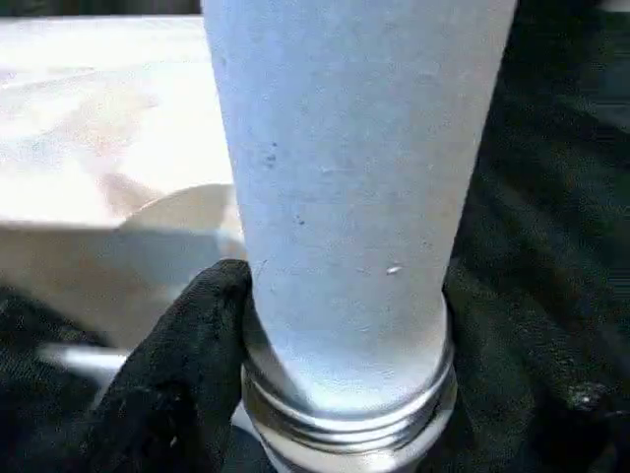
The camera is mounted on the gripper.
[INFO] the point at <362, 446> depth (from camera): 84 millimeters
